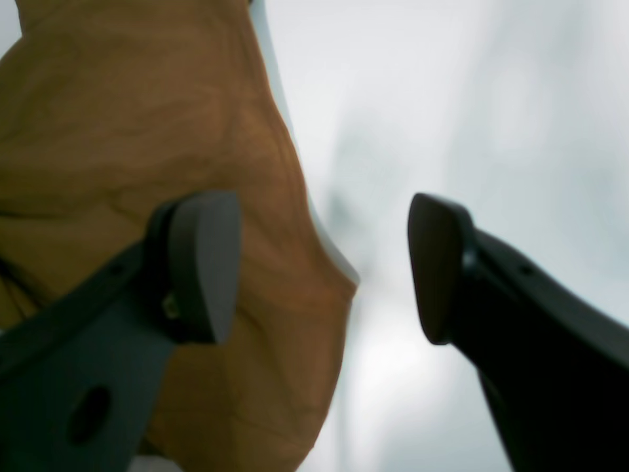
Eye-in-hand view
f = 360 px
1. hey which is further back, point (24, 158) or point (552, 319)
point (24, 158)
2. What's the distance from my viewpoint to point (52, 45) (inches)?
11.8 inches
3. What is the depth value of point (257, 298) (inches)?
9.1 inches
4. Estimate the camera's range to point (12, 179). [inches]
11.9 inches
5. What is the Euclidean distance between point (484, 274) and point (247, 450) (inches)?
9.0 inches
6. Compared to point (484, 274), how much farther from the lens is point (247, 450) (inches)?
6.5 inches
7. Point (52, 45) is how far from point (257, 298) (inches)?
11.0 inches
